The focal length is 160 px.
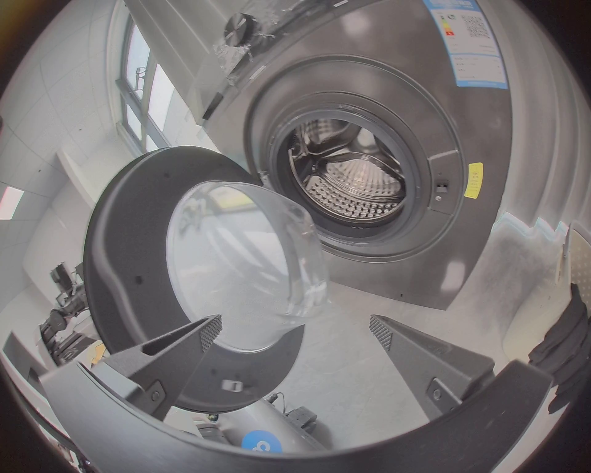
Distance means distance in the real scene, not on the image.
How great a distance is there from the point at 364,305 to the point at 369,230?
34.2cm

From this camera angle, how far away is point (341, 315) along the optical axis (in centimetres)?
57.4

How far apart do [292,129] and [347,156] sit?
14.05 inches

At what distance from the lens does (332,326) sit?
0.558 metres

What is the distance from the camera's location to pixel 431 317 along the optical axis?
39.7cm

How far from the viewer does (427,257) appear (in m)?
0.280

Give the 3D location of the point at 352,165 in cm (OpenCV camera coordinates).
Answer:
(20.6, -25.8, 53.4)

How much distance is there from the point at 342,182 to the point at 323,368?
2.229 ft

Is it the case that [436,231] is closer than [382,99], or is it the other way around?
[382,99]

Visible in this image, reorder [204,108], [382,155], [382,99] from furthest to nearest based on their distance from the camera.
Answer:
[382,155]
[204,108]
[382,99]

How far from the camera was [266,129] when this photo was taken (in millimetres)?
275

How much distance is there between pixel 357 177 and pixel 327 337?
0.603 m

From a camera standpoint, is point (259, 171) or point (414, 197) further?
point (259, 171)

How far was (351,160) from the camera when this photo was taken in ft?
1.726

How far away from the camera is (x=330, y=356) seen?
48.1 centimetres

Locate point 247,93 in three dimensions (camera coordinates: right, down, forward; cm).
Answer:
(-8.7, -25.5, 22.0)

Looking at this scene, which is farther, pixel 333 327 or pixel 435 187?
pixel 333 327

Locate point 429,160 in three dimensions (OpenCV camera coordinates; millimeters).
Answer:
(182, -103, 166)

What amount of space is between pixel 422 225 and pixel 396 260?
124mm

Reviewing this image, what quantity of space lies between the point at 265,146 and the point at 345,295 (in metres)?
0.601

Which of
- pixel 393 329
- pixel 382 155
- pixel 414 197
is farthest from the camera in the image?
pixel 382 155

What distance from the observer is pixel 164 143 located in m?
1.739

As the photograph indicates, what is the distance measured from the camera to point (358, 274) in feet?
1.648
